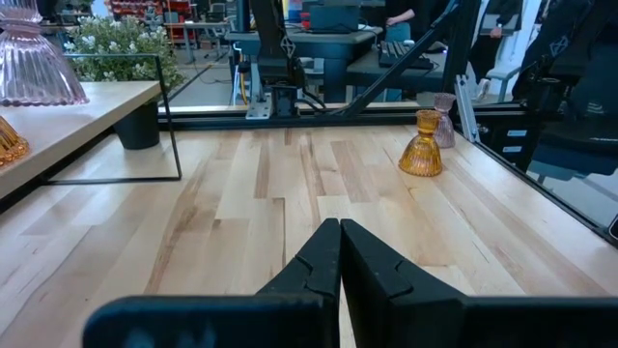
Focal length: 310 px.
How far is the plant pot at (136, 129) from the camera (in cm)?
55.2
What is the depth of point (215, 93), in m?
3.719
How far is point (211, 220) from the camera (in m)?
0.386
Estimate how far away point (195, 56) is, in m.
4.481
